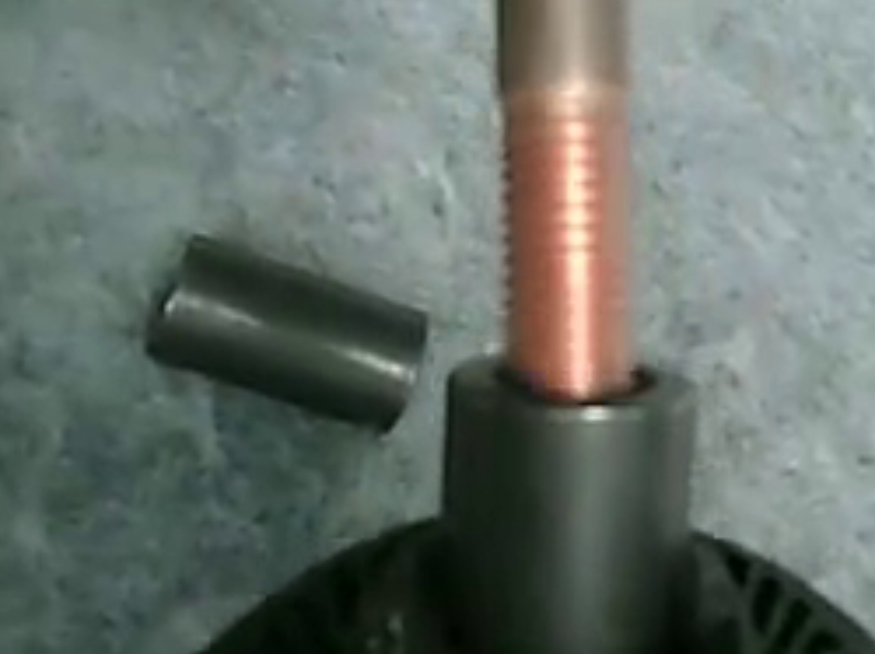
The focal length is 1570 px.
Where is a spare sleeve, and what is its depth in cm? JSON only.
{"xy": [292, 330], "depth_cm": 20.3}
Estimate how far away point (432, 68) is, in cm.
26.0
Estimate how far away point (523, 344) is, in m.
0.121
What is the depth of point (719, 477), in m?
0.236
